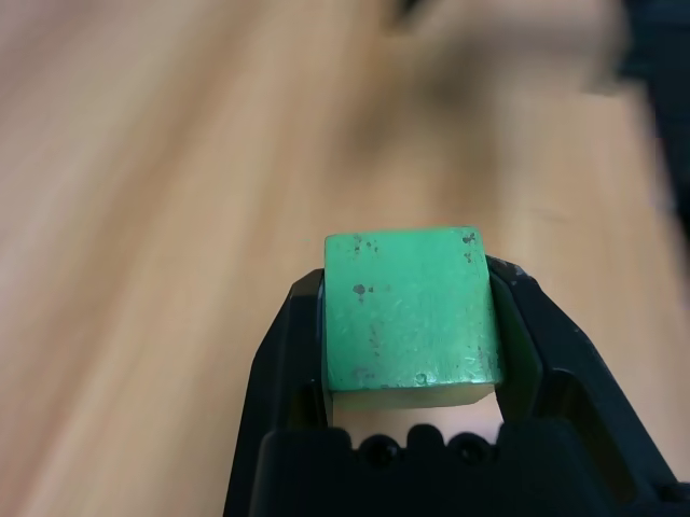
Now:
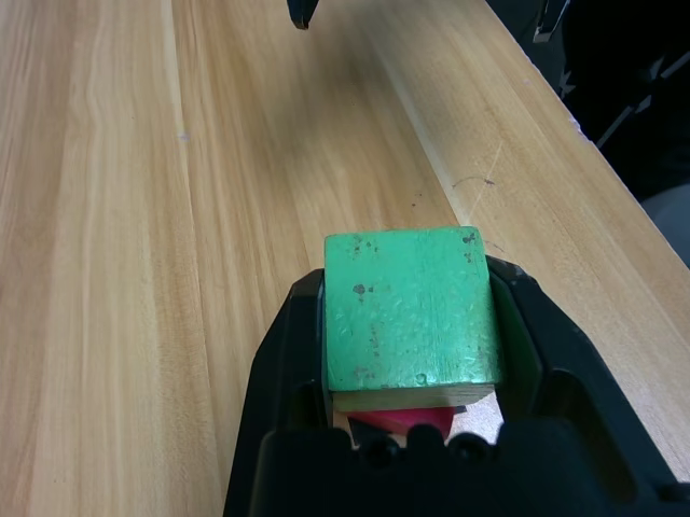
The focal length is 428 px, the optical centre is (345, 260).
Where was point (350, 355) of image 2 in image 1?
moved
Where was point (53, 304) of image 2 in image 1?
[177, 182]
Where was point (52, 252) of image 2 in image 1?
[190, 147]
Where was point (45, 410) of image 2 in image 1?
[145, 251]
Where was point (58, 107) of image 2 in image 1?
[235, 44]
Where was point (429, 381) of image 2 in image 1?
moved
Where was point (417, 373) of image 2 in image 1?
moved
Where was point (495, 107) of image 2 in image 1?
[586, 158]
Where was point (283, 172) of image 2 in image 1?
[381, 149]
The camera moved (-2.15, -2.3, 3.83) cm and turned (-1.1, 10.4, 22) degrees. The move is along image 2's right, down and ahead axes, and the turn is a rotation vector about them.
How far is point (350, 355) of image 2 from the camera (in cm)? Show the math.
Same point in image 1: it moved, so can't triangulate
Depth by eye ≈ 10.0 cm
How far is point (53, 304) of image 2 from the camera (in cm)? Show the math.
Same point in image 1: (177, 182)
Lens distortion: small
Corrected for the turn = (177, 182) rotated by (1.1, -10.4, -22) degrees = (59, 257)
Disparity in y = 257 - 304 = -47 px
Pixels from centre = 257 - 260 = -3 px
Depth = (focal length · move down - pixels from centre · move ahead) / disparity = (428 · (-2.3) - (-3) · 3.83) / (-47) = (-984.4 - (-11.49)) / (-47) = -972.91 / (-47) = 20.7 cm
